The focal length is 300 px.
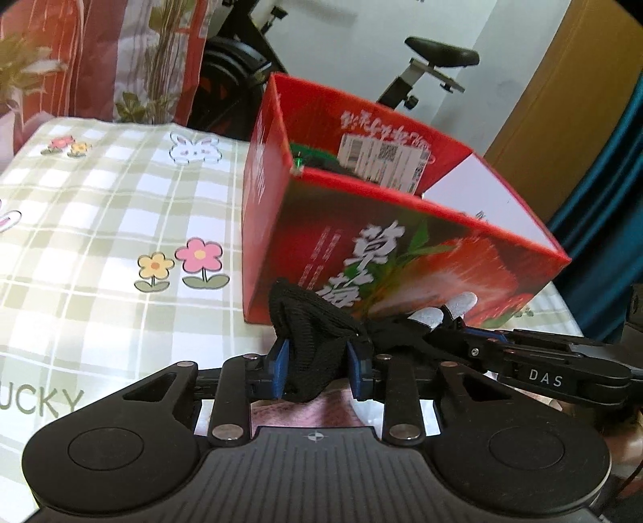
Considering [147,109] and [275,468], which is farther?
[147,109]

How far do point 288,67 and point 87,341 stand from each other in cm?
123.9

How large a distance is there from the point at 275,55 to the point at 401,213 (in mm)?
948

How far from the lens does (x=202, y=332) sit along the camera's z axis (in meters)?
0.200

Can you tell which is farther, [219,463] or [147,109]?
[147,109]

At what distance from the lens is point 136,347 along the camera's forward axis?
17.2 cm

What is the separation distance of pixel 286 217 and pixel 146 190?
211 millimetres

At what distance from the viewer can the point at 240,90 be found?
84.8 centimetres

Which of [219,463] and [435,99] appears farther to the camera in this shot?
[435,99]

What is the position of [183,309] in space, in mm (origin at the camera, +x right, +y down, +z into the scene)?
(-97, 28, 205)

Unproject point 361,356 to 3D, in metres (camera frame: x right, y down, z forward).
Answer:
(0.018, 0.034, 0.116)

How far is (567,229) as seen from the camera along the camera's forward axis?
68.9cm

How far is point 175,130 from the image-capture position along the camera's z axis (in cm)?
37.4

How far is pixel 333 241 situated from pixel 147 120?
72.6cm

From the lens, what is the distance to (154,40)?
17.61 inches

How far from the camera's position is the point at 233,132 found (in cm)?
97.7

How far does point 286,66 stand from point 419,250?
1.191 metres

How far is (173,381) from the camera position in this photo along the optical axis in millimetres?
85

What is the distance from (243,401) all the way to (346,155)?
345 millimetres

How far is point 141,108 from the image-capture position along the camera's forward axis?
1.842 ft

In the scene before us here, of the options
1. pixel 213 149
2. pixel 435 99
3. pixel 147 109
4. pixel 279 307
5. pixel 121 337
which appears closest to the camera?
pixel 279 307

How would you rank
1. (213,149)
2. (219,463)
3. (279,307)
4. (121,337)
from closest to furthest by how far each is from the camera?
(219,463) → (279,307) → (121,337) → (213,149)

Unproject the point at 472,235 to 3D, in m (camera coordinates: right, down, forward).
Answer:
(0.103, -0.024, 0.178)
